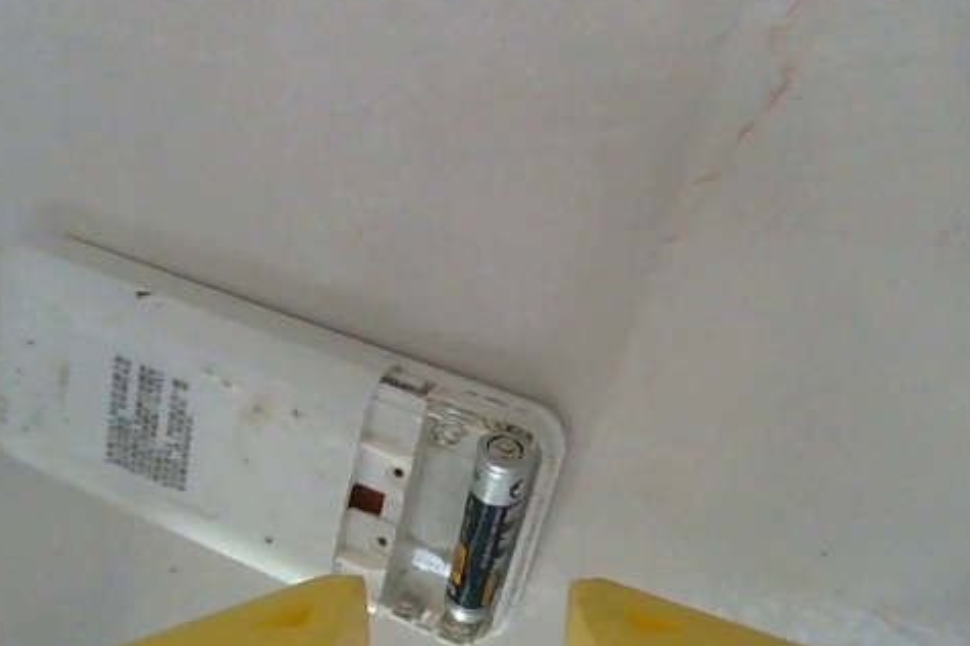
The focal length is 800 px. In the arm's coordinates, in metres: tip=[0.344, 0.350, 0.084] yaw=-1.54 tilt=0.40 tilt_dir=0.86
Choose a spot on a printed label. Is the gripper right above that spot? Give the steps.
Printed label: at (133, 420)
Spot straight below the gripper: (563, 444)
Error right in the image ≈ -0.088 m
Error up in the image ≈ -0.001 m
Image right, in the arm's axes = (cos(yaw), sin(yaw)) = (cos(-1.54), sin(-1.54)) = (0.031, -1.000)
Image up, in the arm's axes = (-sin(yaw), cos(yaw)) = (1.000, 0.031)
Move = error right · image right + error up · image up = -0.088 · (0.031, -1.000) + (-0.001) · (1.000, 0.031) = (-0.004, 0.088) m
Goal = tip + move = (0.344, 0.350) + (-0.004, 0.088) = (0.340, 0.438) m
Distance to move = √((-0.004)² + 0.088²) = 0.088 m
Lined up (within 0.02 m)? 0.088 ≥ 0.02, so no
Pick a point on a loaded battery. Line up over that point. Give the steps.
Loaded battery: at (490, 520)
Spot straight below the gripper: (563, 444)
Error right in the image ≈ -0.010 m
Error up in the image ≈ -0.012 m
Image right, in the arm's axes = (cos(yaw), sin(yaw)) = (cos(-1.54), sin(-1.54)) = (0.031, -1.000)
Image up, in the arm's axes = (-sin(yaw), cos(yaw)) = (1.000, 0.031)
Move = error right · image right + error up · image up = -0.010 · (0.031, -1.000) + (-0.012) · (1.000, 0.031) = (-0.012, 0.010) m
Goal = tip + move = (0.344, 0.350) + (-0.012, 0.010) = (0.332, 0.360) m
Distance to move = √((-0.012)² + 0.010²) = 0.016 m
Lined up already (within 0.02 m)? 0.016 < 0.02, so yes
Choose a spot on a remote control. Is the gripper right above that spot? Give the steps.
Remote control: at (267, 453)
Spot straight below the gripper: (563, 444)
Error right in the image ≈ -0.056 m
Error up in the image ≈ -0.004 m
Image right, in the arm's axes = (cos(yaw), sin(yaw)) = (cos(-1.54), sin(-1.54)) = (0.031, -1.000)
Image up, in the arm's axes = (-sin(yaw), cos(yaw)) = (1.000, 0.031)
Move = error right · image right + error up · image up = -0.056 · (0.031, -1.000) + (-0.004) · (1.000, 0.031) = (-0.006, 0.056) m
Goal = tip + move = (0.344, 0.350) + (-0.006, 0.056) = (0.338, 0.406) m
Distance to move = √((-0.006)² + 0.056²) = 0.056 m
Lined up (within 0.02 m)? 0.056 ≥ 0.02, so no
